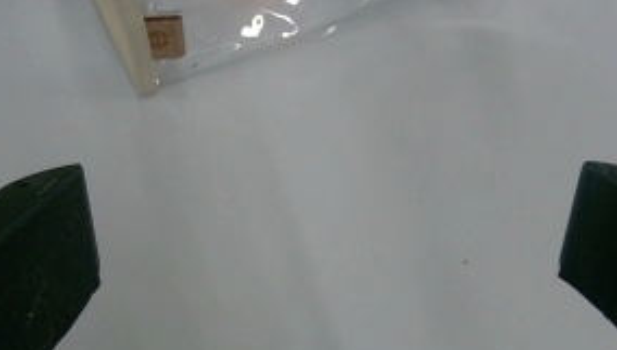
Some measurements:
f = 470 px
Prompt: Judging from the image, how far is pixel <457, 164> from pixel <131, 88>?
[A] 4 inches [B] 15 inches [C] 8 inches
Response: [C] 8 inches

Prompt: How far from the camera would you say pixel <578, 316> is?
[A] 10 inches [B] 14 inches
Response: [A] 10 inches

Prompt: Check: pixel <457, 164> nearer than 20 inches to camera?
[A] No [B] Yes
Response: [B] Yes

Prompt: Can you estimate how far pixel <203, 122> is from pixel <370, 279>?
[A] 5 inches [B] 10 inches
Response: [A] 5 inches

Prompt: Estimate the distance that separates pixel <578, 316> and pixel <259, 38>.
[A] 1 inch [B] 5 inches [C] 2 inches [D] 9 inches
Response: [D] 9 inches

